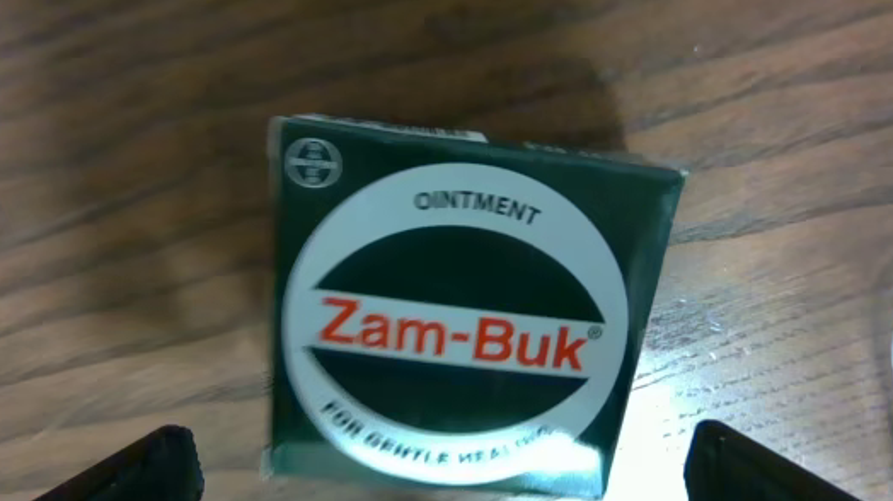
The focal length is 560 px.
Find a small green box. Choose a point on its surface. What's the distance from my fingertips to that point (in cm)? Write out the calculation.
Where the fingertips would meet: pixel (423, 453), depth ≈ 9.5 cm
Small green box: pixel (471, 247), depth ≈ 8.5 cm
Forward = object depth − fingertip depth = 8.5 − 9.5 = -1.0 cm
Right of the fingertips ≈ 0.7 cm
Down from the fingertips ≈ -3.5 cm
Distance = √(forward² + right² + down²) = √((-1.0)² + 0.7² + (-3.5)²) = 3.7 cm
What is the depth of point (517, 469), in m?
0.095
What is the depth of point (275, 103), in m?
0.111
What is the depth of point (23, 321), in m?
0.126
